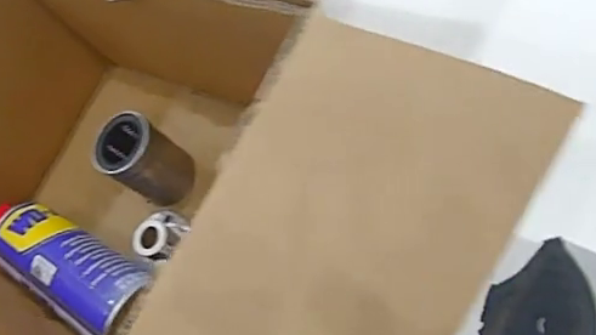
The distance separating the blue can at (72, 268) and the dark cylinder at (142, 159) is roughly 94 mm.
The width across the dark cylinder at (142, 159) works out to 47 mm.
The real-world length of the dark cylinder at (142, 159) comes to approximately 84 mm.
The depth of the dark cylinder at (142, 159) is 423 mm.
